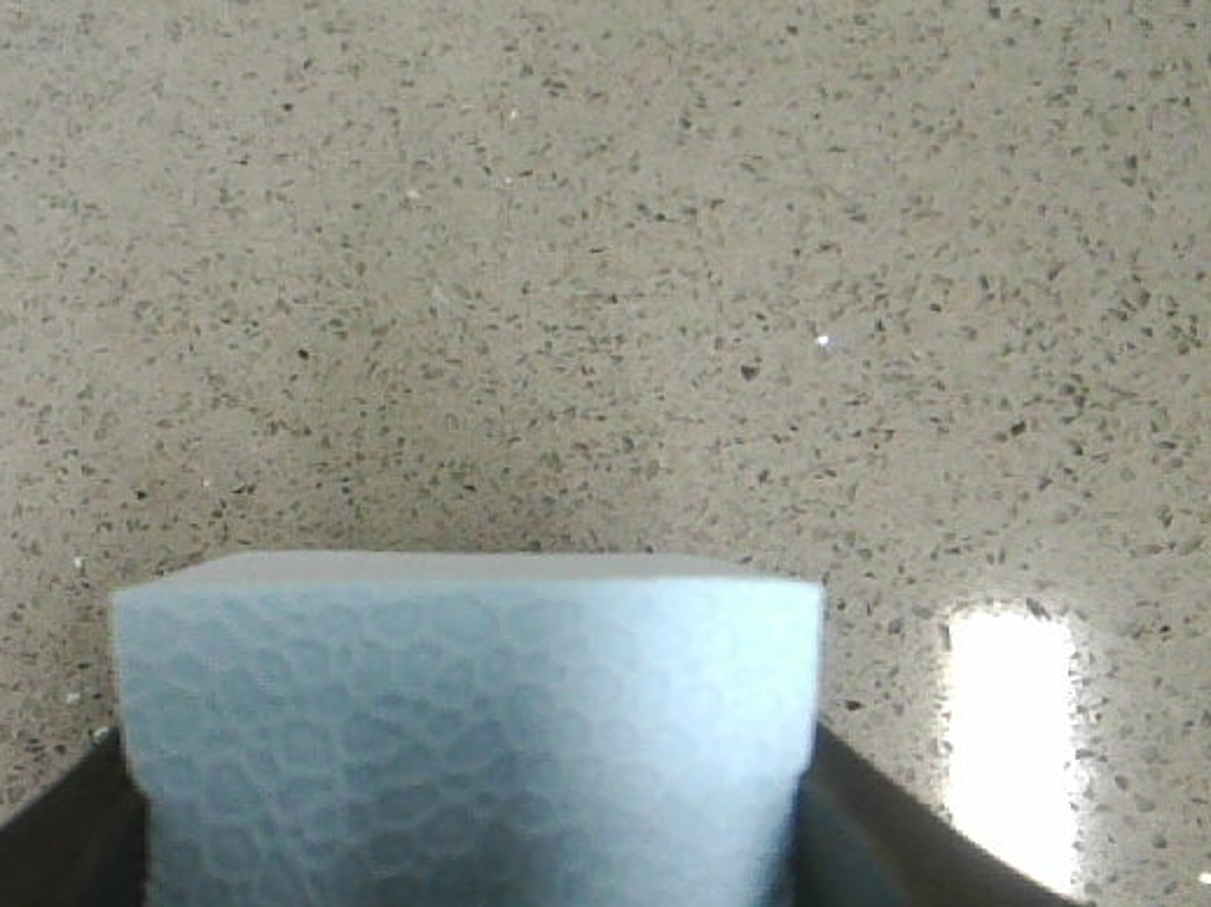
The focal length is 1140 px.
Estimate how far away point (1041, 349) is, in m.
0.221
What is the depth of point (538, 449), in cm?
23.4
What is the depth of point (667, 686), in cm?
9.5
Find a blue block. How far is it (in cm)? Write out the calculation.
Pixel: (475, 795)
Edges: (150, 838), (789, 838)
Span in pixels = 789 - 150 = 639 px
Actual span: about 5.3 cm
Depth = focal length * actual span / span in pixels = 1140 * 5.3 / 639 = 9.5 cm
